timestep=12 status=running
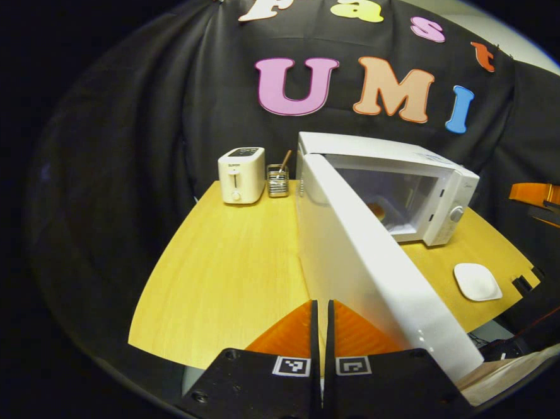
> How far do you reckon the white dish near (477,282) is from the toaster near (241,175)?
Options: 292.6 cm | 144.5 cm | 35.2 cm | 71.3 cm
71.3 cm
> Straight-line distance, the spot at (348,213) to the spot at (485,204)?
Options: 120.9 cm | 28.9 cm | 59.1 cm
120.9 cm
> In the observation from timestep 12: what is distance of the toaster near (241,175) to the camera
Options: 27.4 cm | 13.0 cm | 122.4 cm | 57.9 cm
57.9 cm
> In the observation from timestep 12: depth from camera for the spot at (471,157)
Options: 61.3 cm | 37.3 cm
61.3 cm
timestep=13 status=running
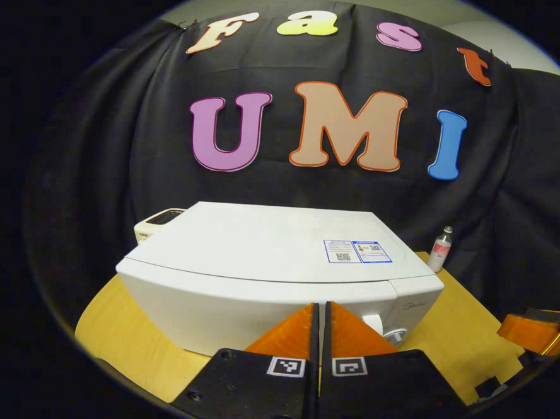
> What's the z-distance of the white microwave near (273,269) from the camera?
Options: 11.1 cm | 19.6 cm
19.6 cm
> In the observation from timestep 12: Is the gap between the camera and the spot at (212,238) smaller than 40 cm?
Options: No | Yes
No
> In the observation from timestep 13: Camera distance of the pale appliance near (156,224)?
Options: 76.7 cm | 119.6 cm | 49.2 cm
49.2 cm
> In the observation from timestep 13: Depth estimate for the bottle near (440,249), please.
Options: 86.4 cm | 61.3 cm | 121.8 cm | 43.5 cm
43.5 cm
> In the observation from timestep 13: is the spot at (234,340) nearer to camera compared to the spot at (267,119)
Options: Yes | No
Yes
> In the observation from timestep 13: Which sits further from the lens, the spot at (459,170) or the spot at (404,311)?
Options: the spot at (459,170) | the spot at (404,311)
the spot at (459,170)
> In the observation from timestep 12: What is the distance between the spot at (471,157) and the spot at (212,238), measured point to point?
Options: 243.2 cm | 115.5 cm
115.5 cm
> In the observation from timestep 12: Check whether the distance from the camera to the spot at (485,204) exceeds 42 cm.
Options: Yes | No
Yes
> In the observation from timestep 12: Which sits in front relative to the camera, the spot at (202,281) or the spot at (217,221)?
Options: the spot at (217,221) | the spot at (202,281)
the spot at (202,281)
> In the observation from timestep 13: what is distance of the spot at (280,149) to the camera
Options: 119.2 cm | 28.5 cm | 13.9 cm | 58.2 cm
58.2 cm
